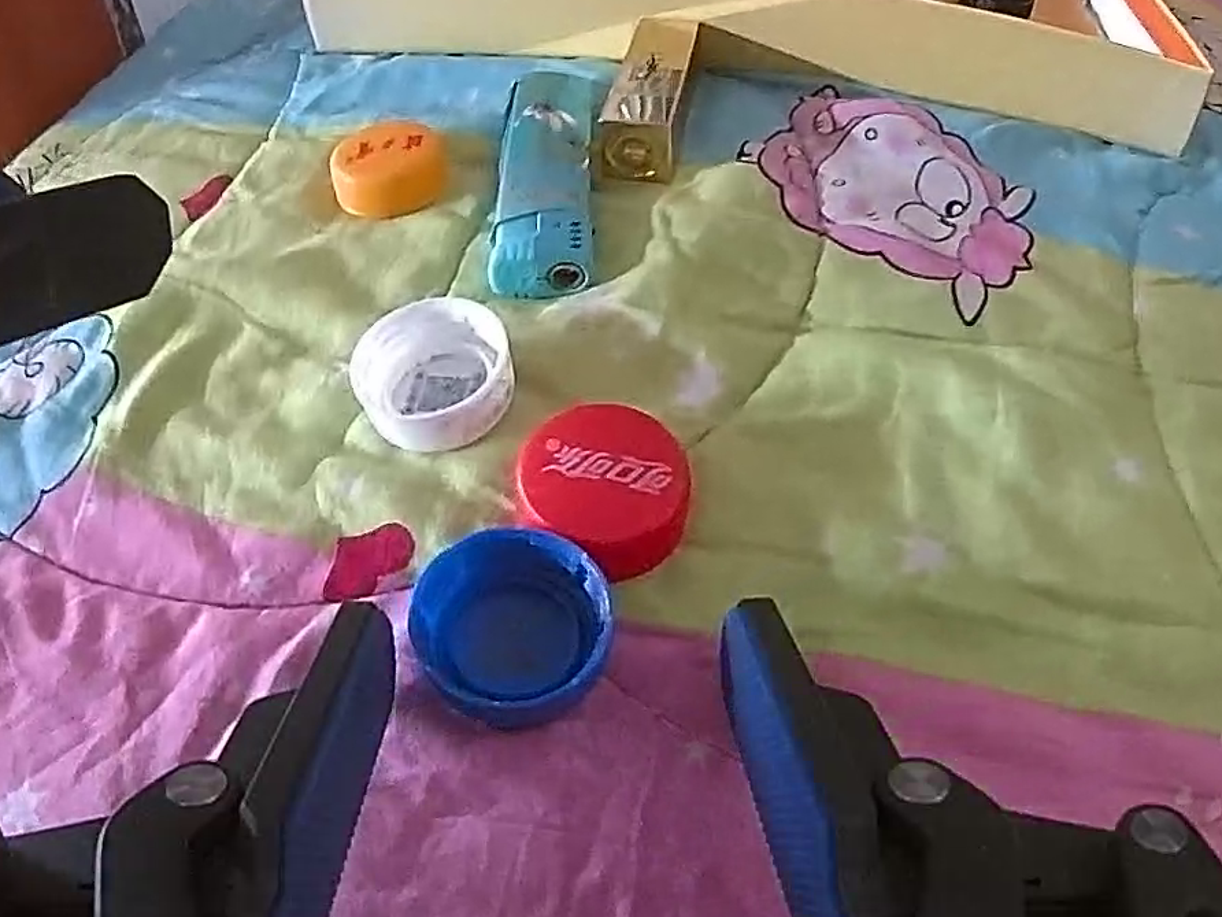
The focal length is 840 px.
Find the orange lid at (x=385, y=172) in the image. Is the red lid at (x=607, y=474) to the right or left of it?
right

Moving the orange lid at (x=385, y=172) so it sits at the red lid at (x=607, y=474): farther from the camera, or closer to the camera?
closer

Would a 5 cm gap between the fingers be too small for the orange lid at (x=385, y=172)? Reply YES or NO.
NO

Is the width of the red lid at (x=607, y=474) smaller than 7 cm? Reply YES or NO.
YES

